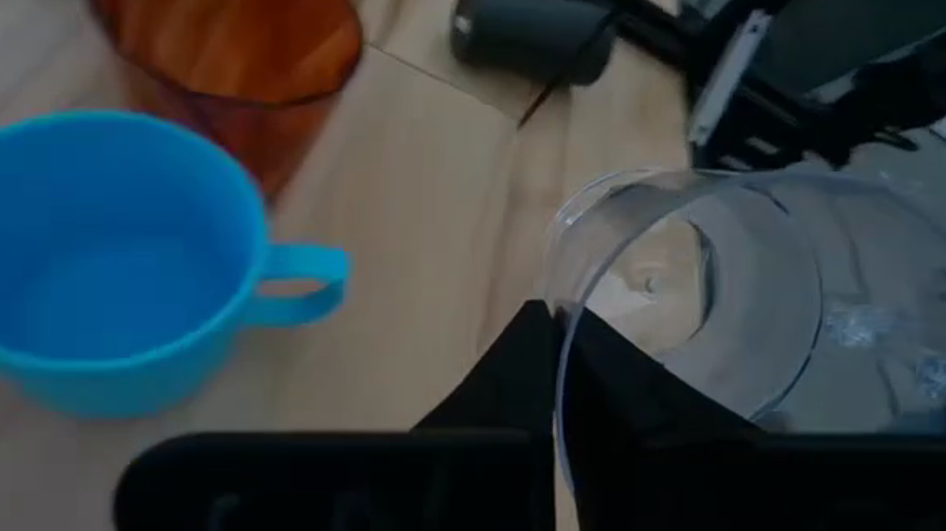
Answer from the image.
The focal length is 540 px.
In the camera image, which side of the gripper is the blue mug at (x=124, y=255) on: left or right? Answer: left
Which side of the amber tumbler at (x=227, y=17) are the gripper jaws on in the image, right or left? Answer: right
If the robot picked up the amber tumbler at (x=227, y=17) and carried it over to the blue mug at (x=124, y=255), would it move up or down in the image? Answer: down
